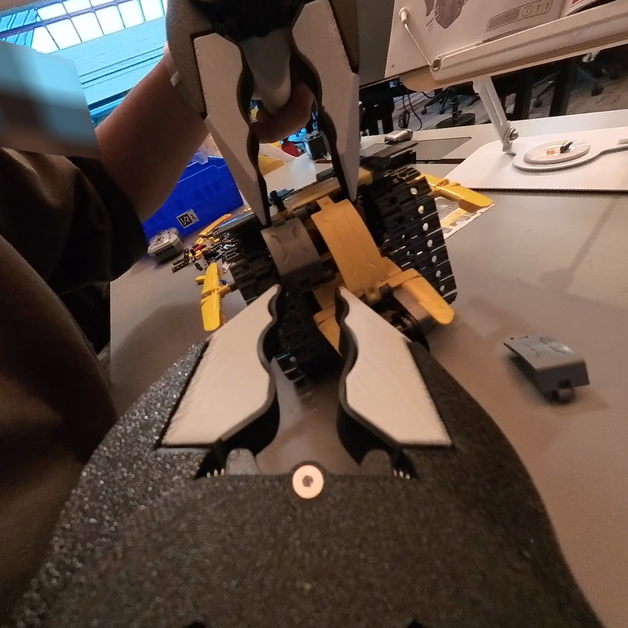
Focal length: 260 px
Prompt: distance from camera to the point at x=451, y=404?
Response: 7 centimeters.

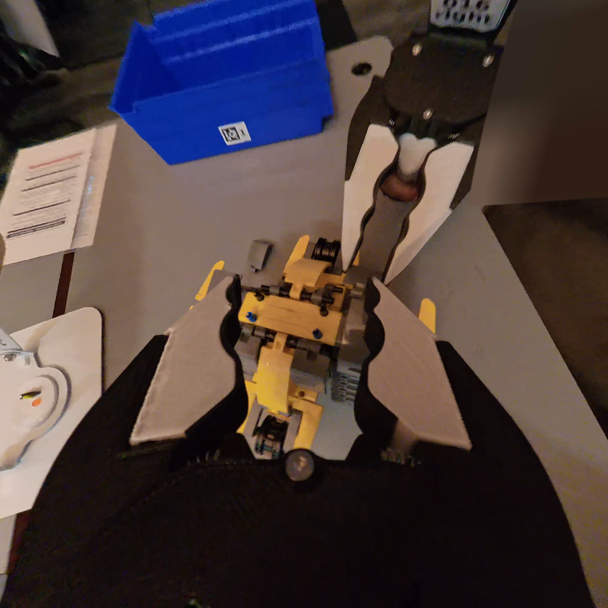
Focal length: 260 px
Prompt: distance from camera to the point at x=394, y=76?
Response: 17 centimeters.

